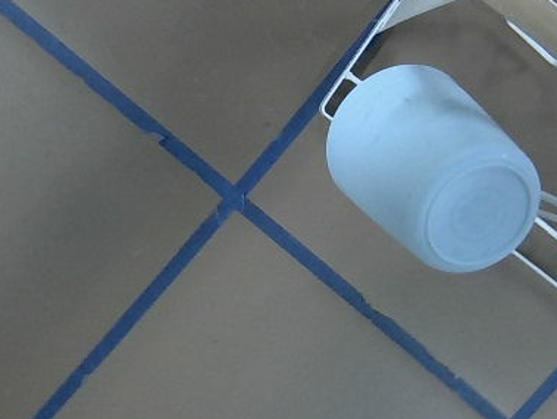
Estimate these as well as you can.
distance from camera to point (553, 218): 426 mm.
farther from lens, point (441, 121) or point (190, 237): Point (190, 237).
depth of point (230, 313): 430 mm.
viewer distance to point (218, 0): 401 mm.
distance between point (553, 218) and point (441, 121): 186 mm.
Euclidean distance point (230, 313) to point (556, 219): 211 mm.
